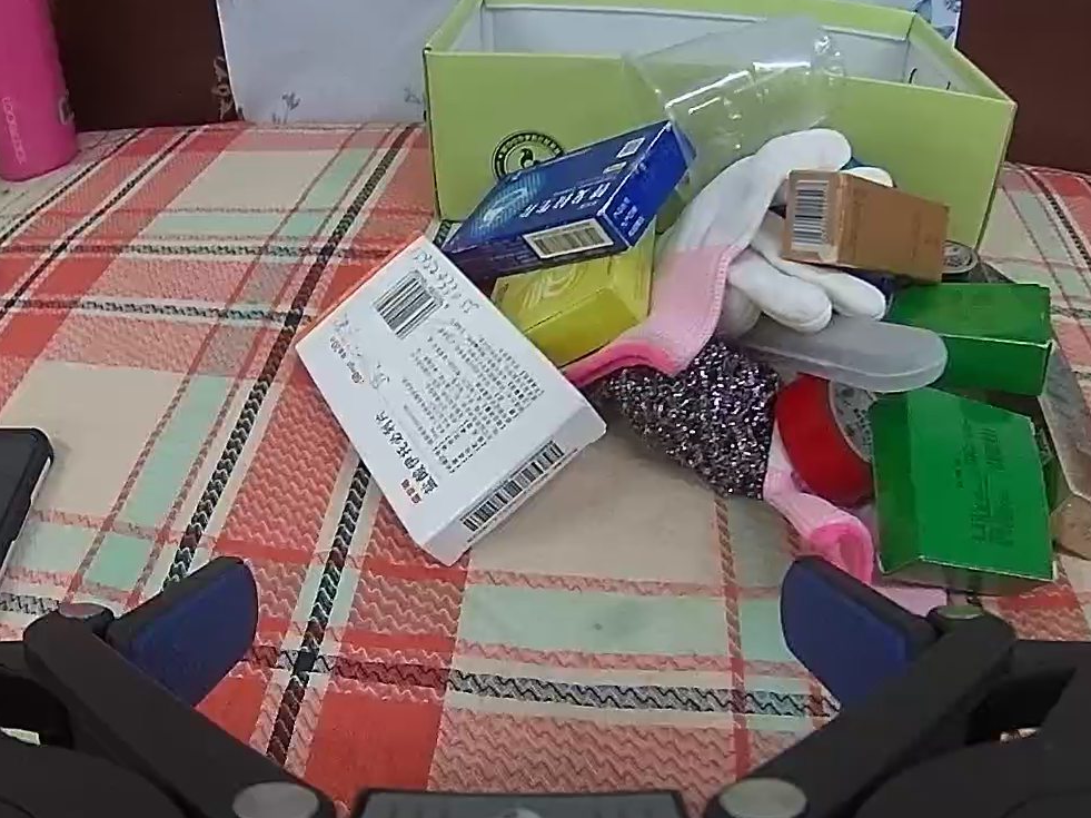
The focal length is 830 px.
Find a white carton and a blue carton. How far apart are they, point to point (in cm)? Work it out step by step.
White carton: pixel (449, 387), depth ≈ 26.4 cm
Blue carton: pixel (573, 209), depth ≈ 28.7 cm
Difference across the image ≈ 7.4 cm
Depth difference = 28.7 - 26.4 = 2.3 cm
Straight-line distance = √(difference across the image² + depth difference²) = √(7.4² + 2.3²) = 7.7 cm
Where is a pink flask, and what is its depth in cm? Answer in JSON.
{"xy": [10, 43], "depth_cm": 44.4}
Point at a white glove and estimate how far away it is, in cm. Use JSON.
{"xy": [729, 206], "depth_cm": 28.1}
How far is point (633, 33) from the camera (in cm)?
47.5
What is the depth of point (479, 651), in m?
0.223
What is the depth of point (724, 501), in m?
0.266
